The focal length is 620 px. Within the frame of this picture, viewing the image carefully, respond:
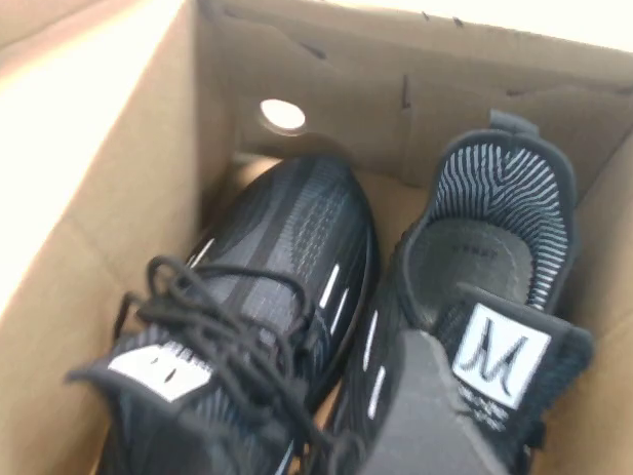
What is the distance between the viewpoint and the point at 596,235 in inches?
11.09

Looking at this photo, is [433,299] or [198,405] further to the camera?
[433,299]

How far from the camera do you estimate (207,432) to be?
0.21 meters

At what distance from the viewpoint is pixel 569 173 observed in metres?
0.25

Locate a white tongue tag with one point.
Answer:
(502, 356)

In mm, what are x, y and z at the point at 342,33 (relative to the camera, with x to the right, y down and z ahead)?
(11, -90, 278)

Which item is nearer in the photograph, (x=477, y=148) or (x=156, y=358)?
(x=156, y=358)

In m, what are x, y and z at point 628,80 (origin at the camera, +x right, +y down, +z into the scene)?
(0.122, -0.062, 0.248)

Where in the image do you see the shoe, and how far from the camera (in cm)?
(491, 250), 26.5 cm

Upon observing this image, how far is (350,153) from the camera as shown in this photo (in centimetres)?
35.5

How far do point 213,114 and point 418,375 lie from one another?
0.902ft

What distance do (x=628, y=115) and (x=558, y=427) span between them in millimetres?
134

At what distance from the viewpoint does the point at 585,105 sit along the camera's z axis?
267mm

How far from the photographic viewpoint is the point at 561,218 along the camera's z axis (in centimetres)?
25.6

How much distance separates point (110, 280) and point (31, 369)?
0.05 meters

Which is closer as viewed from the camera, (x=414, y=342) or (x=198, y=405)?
(x=414, y=342)

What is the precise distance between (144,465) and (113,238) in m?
0.09

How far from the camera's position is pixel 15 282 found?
217 millimetres

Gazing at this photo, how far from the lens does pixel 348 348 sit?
11.59 inches
